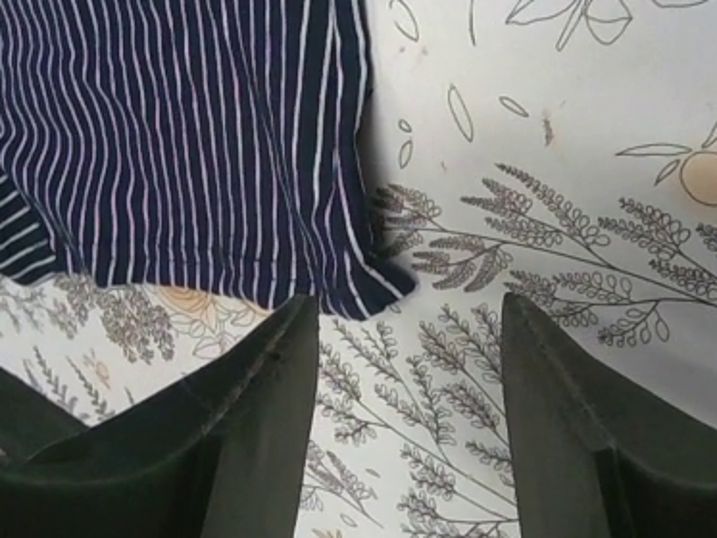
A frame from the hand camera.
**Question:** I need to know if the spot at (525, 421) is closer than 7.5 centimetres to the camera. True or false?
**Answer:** false

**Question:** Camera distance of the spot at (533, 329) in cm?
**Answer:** 11.9

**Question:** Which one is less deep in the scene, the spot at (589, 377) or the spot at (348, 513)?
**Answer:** spot at (589, 377)

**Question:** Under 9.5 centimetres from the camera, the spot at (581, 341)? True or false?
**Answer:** false

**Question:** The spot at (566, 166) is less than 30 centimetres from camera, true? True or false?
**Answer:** true

